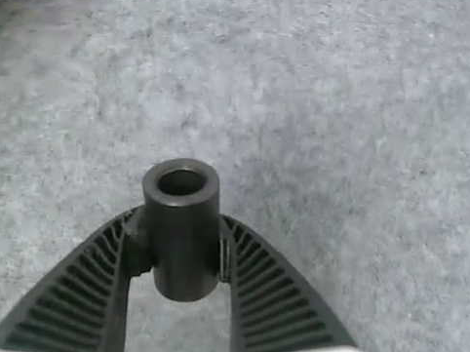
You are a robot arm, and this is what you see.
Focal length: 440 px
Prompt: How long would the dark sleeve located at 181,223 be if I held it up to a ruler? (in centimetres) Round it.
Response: 4 cm

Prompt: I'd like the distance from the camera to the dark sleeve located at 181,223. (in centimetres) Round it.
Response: 11 cm

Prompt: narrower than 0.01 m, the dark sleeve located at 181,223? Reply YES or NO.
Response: NO

